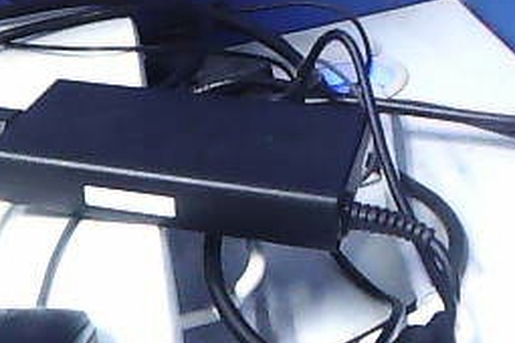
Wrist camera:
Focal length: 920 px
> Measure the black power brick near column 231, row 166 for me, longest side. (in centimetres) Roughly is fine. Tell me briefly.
13 centimetres end to end.
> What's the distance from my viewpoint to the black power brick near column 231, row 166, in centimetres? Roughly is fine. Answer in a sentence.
I'd say 31 centimetres.
